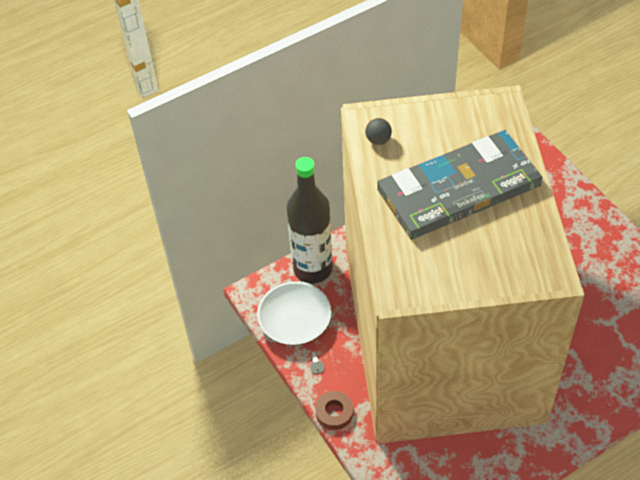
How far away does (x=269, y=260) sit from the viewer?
2.575 m

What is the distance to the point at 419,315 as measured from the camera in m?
1.521

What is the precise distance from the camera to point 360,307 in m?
1.840

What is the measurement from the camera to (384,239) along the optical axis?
1.597m

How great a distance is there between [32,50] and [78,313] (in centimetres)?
101.8

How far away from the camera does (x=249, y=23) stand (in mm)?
3443

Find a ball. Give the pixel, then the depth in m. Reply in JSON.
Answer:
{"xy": [378, 131], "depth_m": 1.673}

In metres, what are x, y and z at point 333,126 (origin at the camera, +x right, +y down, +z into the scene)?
(0.029, -0.245, 2.345)

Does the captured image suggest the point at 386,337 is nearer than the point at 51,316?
Yes

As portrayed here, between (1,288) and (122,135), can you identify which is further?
(122,135)

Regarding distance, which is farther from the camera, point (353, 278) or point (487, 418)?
point (353, 278)

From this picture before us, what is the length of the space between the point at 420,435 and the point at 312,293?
0.337 meters

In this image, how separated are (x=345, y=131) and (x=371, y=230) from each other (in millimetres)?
200

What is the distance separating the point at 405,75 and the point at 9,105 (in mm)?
1446

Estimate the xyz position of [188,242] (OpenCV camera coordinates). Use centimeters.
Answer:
(-28.4, 0.5, 235.1)

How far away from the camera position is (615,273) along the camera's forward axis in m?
2.020

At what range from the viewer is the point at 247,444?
2583mm

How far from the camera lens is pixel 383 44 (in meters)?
2.243
